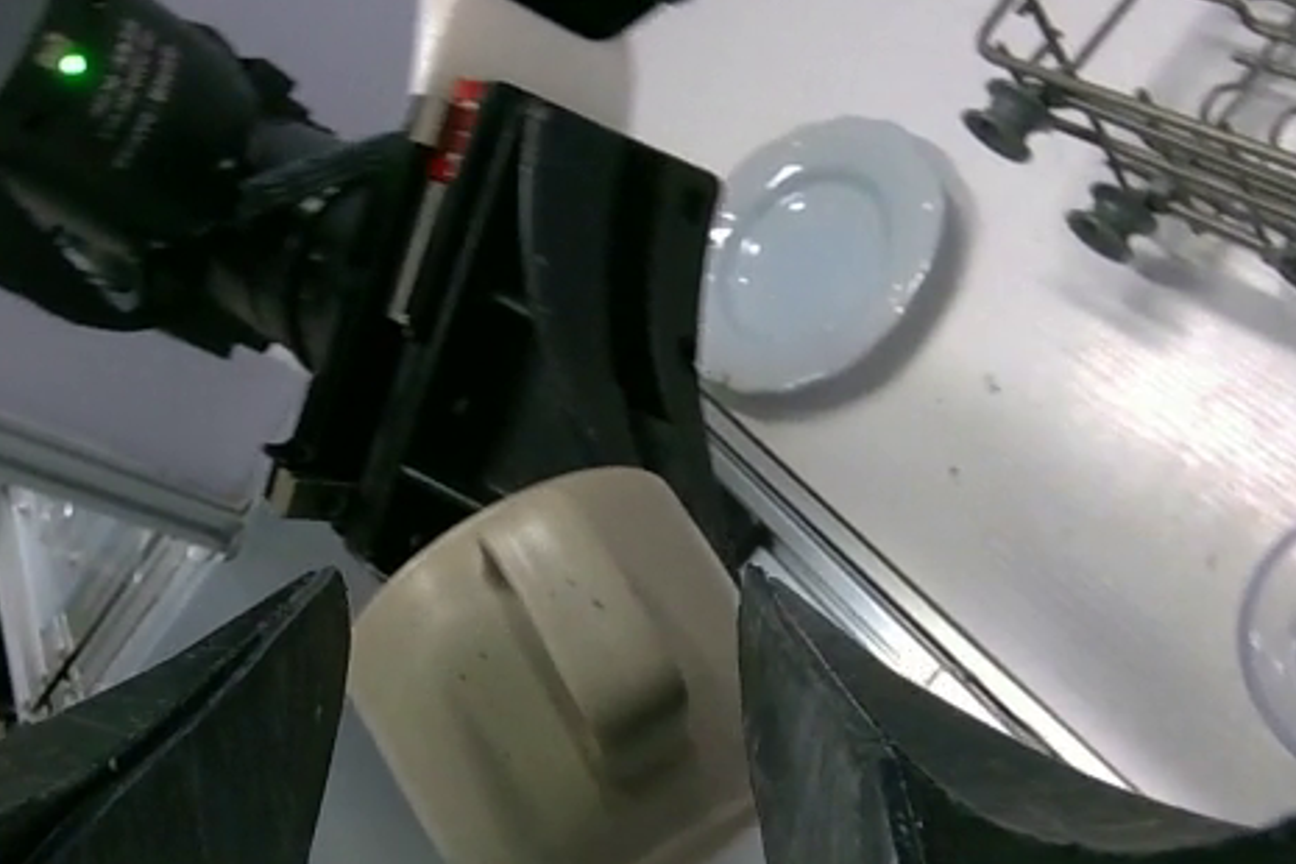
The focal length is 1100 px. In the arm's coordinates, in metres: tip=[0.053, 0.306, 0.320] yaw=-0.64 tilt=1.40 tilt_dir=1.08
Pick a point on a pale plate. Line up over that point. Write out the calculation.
Pale plate: at (829, 221)
Spot straight below the gripper: (537, 601)
Error right in the image ≈ -0.091 m (measured in the arm's xy plane; from this camera angle, the point appears right of the landing spot)
Error up in the image ≈ 0.300 m
Image right, in the arm's axes = (cos(yaw), sin(yaw)) = (cos(-0.64), sin(-0.64)) = (0.802, -0.597)
Image up, in the arm's axes = (-sin(yaw), cos(yaw)) = (0.597, 0.802)
Move = error right × image right + error up × image up = -0.091 × (0.802, -0.597) + 0.300 × (0.597, 0.802) = (0.106, 0.295) m
New position = tip + move = (0.053, 0.306) + (0.106, 0.295) = (0.159, 0.601) m
Distance to move = √(0.106² + 0.295²) = 0.313 m
Lined up before moving (within 0.02 m)? 0.313 ≥ 0.02, so no
